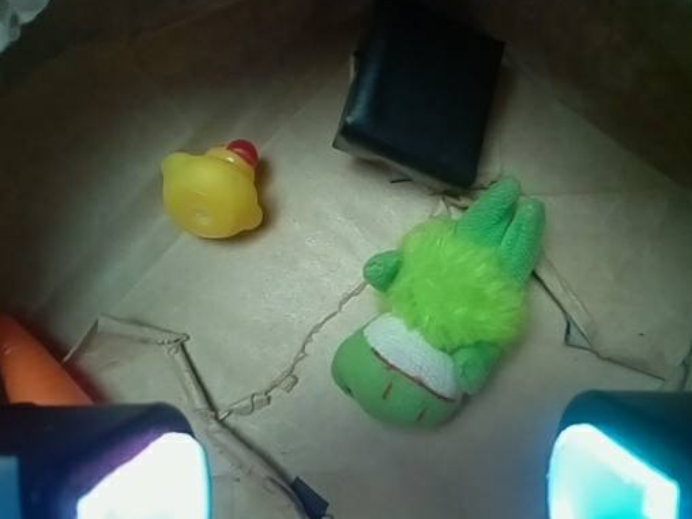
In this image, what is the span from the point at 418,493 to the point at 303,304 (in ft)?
0.23

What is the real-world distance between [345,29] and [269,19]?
0.03 meters

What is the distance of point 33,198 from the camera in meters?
0.14

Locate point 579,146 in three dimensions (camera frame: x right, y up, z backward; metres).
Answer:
(0.078, 0.038, -0.147)

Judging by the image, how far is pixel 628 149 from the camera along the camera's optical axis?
143 mm

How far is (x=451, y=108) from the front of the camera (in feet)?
0.44

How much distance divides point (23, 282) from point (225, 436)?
8.8cm

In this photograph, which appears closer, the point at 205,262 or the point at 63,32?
the point at 63,32

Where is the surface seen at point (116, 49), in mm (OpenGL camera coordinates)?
(-68, 62, -131)

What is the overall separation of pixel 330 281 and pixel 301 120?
61 mm

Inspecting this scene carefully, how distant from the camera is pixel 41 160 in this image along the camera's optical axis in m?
0.14

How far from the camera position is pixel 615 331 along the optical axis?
0.441ft

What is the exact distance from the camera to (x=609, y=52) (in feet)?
0.44

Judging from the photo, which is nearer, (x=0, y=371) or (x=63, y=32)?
(x=63, y=32)

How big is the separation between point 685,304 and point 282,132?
147 mm

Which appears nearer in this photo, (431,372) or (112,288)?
(431,372)

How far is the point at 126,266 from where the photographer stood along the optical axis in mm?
165

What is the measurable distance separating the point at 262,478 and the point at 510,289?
0.322ft

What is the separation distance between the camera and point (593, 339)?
5.33 inches

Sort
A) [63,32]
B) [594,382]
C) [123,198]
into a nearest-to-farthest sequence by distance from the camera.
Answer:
[63,32]
[594,382]
[123,198]

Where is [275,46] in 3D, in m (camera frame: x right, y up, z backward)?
(-0.025, 0.076, -0.162)

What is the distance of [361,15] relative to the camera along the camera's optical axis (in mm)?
161

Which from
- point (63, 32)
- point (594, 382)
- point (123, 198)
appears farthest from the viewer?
point (123, 198)
